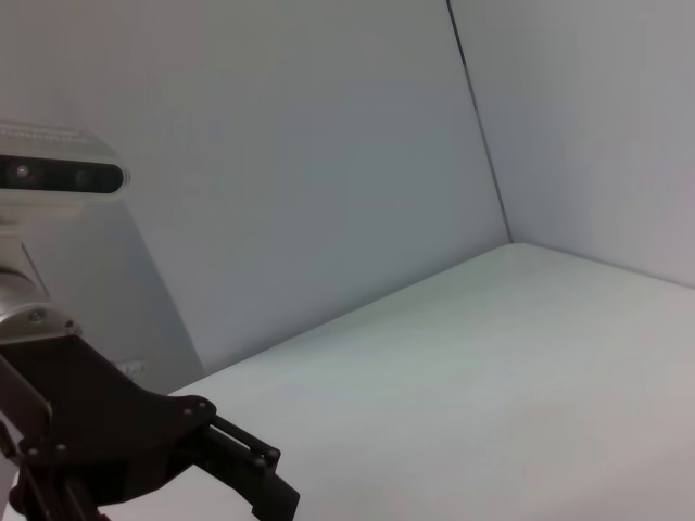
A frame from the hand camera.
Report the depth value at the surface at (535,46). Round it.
62 cm
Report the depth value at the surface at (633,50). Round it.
52 cm
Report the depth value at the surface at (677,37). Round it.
48 cm
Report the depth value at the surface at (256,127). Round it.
69 cm
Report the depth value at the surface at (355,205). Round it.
73 cm
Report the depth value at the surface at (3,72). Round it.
62 cm
